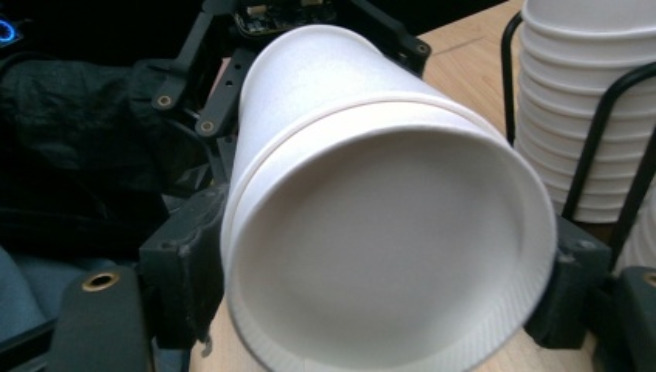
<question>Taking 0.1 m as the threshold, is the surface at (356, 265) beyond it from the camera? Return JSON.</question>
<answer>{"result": false}</answer>
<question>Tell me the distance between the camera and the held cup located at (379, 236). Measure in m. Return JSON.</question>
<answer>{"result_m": 0.068}</answer>
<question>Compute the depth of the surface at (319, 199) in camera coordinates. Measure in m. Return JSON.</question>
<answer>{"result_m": 0.064}</answer>
